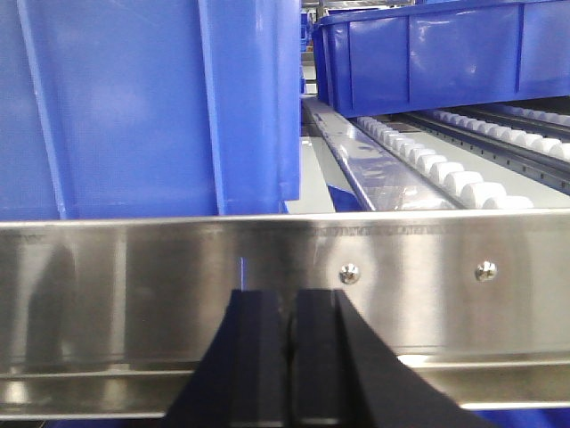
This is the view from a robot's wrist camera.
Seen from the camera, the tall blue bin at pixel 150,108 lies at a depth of 18.4 cm.
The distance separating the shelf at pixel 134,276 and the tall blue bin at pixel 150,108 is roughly 7.2 cm.
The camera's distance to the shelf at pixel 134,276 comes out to 19.2 cm.
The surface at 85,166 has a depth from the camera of 19.3 cm.
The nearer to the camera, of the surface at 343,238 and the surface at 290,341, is the surface at 290,341.
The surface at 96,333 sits 19.9 cm from the camera.
